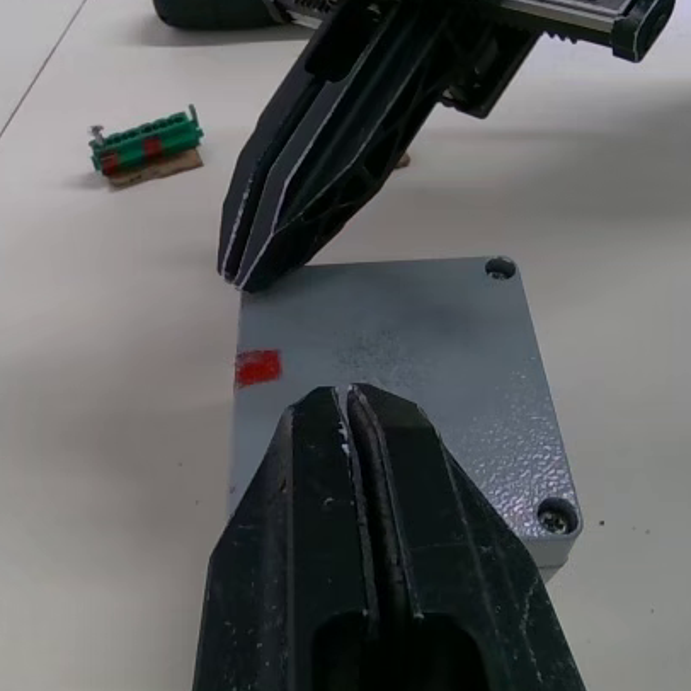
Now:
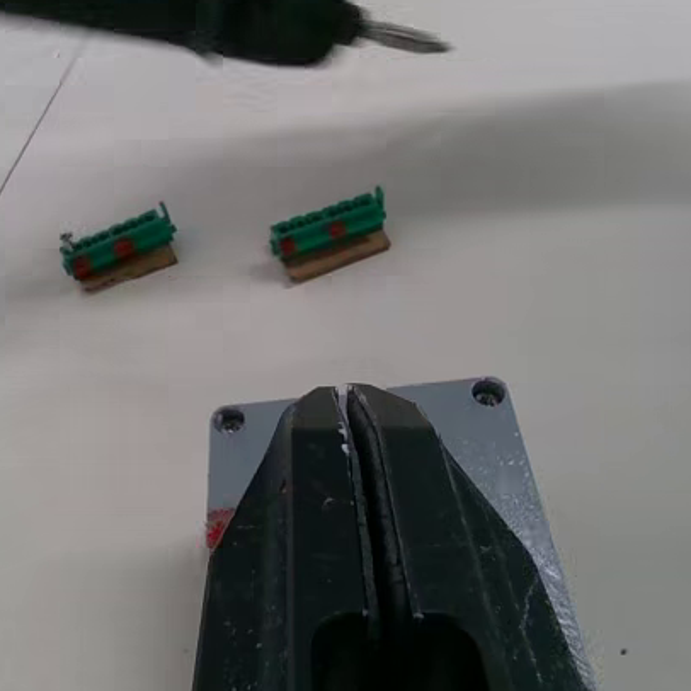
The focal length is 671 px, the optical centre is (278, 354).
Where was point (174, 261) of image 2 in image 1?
[200, 164]
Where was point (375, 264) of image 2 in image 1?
[396, 177]
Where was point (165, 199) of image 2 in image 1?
[195, 103]
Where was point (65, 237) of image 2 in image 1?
[95, 130]
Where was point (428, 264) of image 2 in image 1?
[454, 179]
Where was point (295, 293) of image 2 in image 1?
hidden
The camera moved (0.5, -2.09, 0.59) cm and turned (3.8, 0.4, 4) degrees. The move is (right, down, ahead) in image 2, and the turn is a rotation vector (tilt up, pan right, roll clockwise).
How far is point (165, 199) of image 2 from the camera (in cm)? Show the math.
In image 1: (195, 103)
Lens distortion: small
With the camera's turn undone = (195, 103) rotated by (-3.8, -0.4, -4) degrees = (177, 159)
Shift in y = 159 - 199 = -40 px
Pixels from centre = 159 - 354 = -195 px
Depth = (focal length · move down - pixels from centre · move ahead) / shift = (671 · (-2.09) - (-195) · 0.59) / (-40) = (-1402.39 - (-115.05)) / (-40) = -1287.34 / (-40) = 32.2 cm
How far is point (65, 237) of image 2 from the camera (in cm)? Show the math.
In image 1: (95, 130)
Lens distortion: small
With the camera's turn undone = (95, 130) rotated by (-3.8, -0.4, -4) degrees = (80, 191)
Shift in y = 191 - 237 = -46 px
Pixels from centre = 191 - 354 = -163 px
Depth = (focal length · move down - pixels from centre · move ahead) / shift = (671 · (-2.09) - (-163) · 0.59) / (-46) = (-1402.39 - (-96.17)) / (-46) = -1306.22 / (-46) = 28.4 cm
